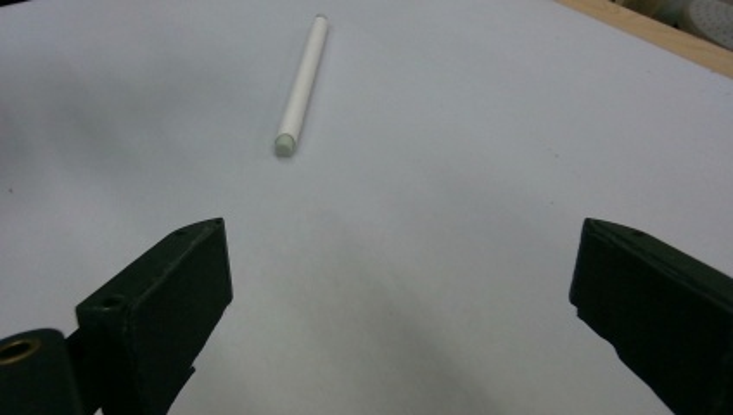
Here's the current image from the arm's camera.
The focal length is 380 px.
foreground pick, the surface at <324, 75> vs the surface at <213, 384> ... The surface at <213, 384>.
farther from lens, the surface at <631, 338> or the surface at <225, 33> ... The surface at <225, 33>.
measured depth of the surface at <38, 199> ... 19 centimetres.
depth gap the surface at <166, 26> vs the surface at <714, 282> ... 23 centimetres.
3D distance between the surface at <38, 199> and the surface at <714, 282> ... 26 centimetres.
the surface at <213, 384> / the surface at <324, 75> distance ... 20 centimetres.
